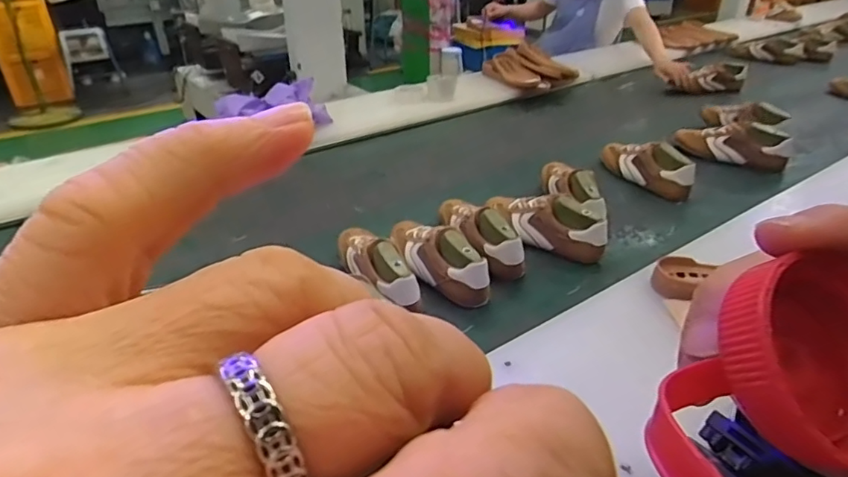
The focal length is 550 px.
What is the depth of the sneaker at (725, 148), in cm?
138.3
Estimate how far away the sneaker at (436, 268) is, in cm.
95.4
